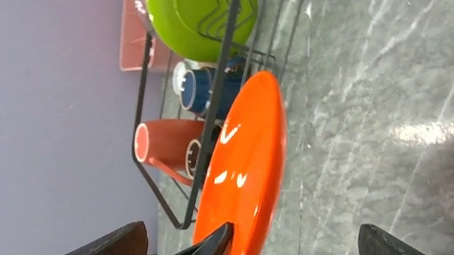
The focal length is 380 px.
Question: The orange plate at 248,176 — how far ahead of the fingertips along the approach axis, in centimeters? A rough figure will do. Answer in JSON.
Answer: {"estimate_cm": 8}

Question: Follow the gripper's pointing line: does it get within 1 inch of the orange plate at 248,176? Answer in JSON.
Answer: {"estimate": false}

